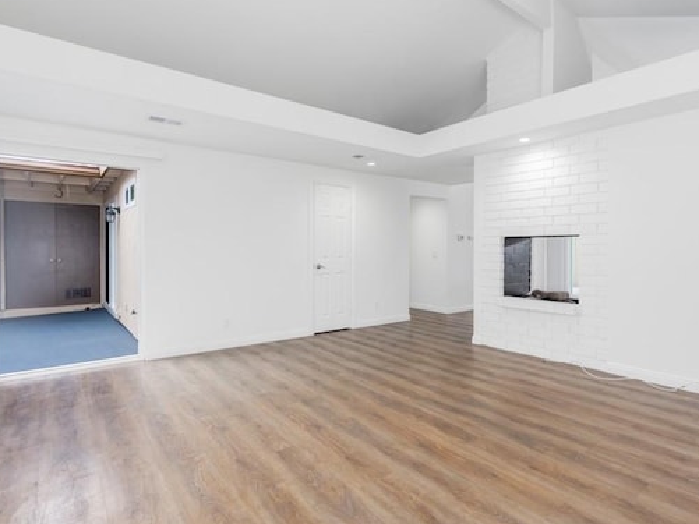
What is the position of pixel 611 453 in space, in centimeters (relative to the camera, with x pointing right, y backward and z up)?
(165, -244, -120)

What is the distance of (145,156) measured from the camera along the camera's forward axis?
15.7 ft

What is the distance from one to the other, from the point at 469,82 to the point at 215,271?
470cm

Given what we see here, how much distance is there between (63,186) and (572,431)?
32.8ft

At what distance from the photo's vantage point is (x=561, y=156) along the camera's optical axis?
14.5 feet

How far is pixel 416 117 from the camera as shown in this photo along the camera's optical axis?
7.13 m

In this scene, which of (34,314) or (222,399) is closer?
(222,399)

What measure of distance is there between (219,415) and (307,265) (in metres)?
3.09

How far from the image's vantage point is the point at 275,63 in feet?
16.7

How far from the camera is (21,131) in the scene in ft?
13.5

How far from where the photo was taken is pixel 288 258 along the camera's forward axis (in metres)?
5.93

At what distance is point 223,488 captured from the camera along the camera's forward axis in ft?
7.44

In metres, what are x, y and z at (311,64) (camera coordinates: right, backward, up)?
(-0.46, -5.23, 2.53)

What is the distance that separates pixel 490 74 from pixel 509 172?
1552 millimetres

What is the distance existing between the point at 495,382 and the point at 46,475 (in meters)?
3.38

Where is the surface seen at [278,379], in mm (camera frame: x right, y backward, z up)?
(-676, -4082, -1147)

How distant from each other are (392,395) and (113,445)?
2.05 metres

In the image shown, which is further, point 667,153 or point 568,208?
point 568,208

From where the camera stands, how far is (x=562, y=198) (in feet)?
14.6

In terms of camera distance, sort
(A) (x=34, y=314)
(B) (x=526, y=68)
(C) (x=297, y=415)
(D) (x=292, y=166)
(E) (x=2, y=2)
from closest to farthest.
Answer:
(C) (x=297, y=415), (E) (x=2, y=2), (B) (x=526, y=68), (D) (x=292, y=166), (A) (x=34, y=314)

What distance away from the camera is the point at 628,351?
3.89m

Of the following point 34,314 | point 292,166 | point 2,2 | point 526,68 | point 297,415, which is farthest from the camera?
point 34,314

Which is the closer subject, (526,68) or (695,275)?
(695,275)
